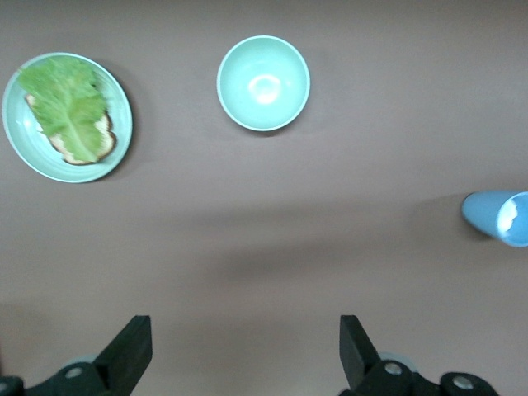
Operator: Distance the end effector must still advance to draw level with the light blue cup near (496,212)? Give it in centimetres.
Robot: Around 29.0 centimetres.
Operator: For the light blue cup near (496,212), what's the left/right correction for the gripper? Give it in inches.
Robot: 13.2 inches to the right.
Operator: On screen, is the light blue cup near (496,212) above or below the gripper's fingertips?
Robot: Above.
